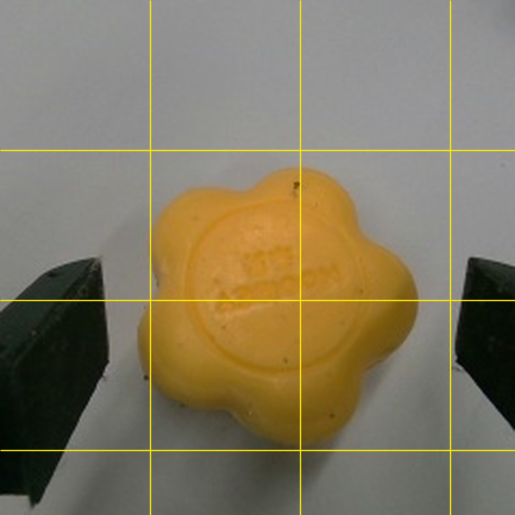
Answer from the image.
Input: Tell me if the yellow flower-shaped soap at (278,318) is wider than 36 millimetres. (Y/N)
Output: Y
